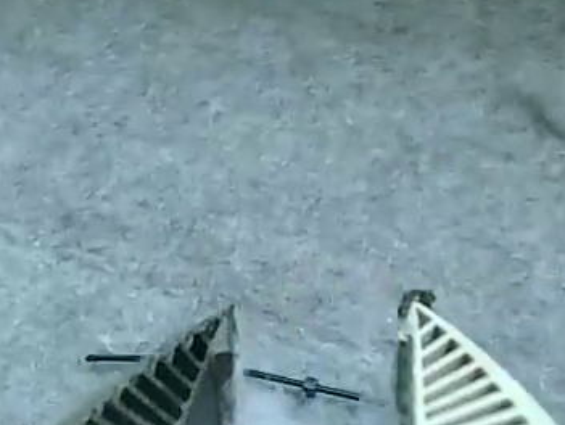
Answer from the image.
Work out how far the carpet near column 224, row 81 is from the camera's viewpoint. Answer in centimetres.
Roughly 30.3 centimetres from the viewpoint.
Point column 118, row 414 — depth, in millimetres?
103 millimetres from the camera.
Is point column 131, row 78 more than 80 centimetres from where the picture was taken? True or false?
False
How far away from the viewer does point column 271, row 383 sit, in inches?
9.1 inches from the camera.
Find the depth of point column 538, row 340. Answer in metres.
Approximately 0.228 metres.
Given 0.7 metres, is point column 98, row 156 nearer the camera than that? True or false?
True
